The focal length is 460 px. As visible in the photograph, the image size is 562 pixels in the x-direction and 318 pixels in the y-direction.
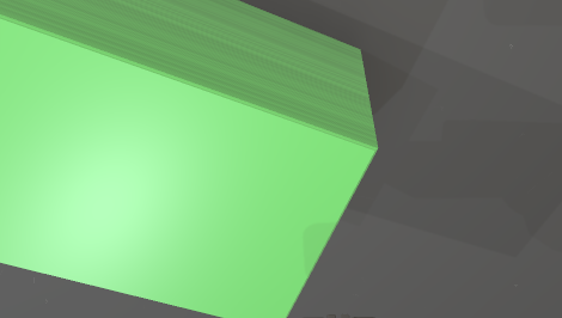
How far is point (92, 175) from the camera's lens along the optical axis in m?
0.155

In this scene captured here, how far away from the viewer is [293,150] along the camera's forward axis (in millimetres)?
143

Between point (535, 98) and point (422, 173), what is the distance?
2.81 inches

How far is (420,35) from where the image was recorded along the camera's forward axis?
21.1 cm

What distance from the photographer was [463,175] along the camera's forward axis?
0.825 ft

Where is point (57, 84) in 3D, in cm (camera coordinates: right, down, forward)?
(-6.1, -2.1, 13.8)

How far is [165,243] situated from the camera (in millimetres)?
168

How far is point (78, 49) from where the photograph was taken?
0.433 feet

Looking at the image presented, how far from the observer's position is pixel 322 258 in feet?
0.967

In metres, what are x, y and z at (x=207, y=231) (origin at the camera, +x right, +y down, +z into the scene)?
(-0.024, 0.024, 0.164)

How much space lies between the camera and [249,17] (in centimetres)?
19.7
